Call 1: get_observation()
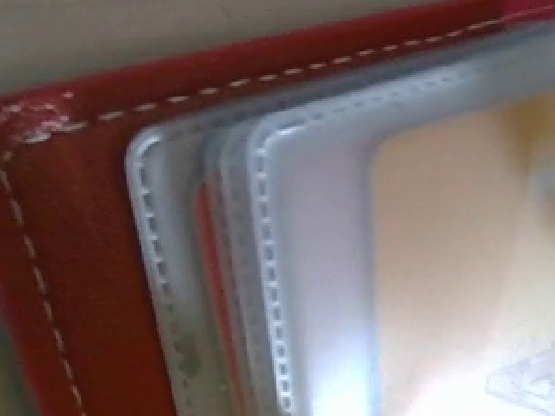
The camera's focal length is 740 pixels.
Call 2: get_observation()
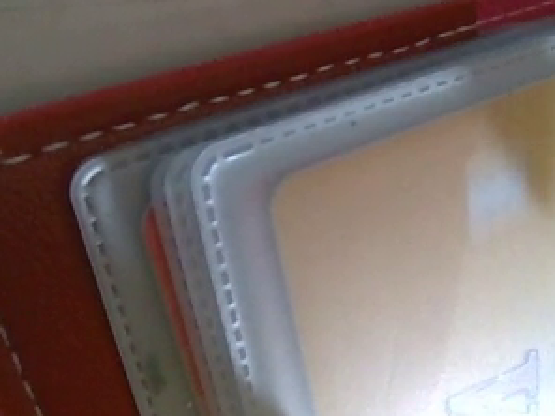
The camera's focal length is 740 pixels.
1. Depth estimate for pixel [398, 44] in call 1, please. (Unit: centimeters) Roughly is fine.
Relative to the camera, pixel [398, 44] in call 1 sits at a depth of 8 cm.
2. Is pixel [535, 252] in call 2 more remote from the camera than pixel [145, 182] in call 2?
yes
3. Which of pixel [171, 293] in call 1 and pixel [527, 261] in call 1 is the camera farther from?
Of pixel [171, 293] in call 1 and pixel [527, 261] in call 1, the one with the larger depth is pixel [527, 261] in call 1.
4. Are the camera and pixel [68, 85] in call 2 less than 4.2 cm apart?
no
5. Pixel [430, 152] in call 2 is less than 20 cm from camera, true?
yes
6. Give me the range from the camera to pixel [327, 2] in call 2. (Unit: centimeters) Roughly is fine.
The scene depth at pixel [327, 2] in call 2 is 8 cm.
